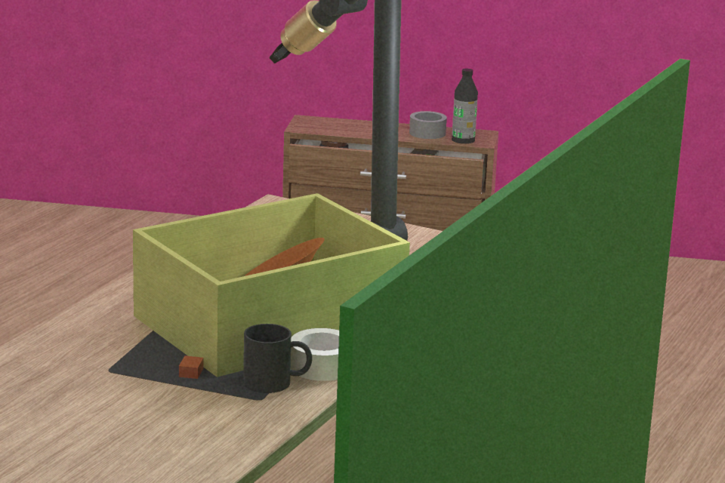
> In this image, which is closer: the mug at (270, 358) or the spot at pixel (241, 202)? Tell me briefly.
The mug at (270, 358), it seems.
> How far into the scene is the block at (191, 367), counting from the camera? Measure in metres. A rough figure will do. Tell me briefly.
3.0 m from the camera.
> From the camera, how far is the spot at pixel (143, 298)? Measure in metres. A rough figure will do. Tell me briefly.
About 3.2 m.
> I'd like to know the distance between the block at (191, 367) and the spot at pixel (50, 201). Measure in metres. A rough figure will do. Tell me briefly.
Just about 3.2 m.
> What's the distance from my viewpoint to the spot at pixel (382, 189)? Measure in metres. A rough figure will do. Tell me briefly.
Roughly 3.4 m.
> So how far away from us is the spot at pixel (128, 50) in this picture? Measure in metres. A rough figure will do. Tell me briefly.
Somewhere near 5.9 m.
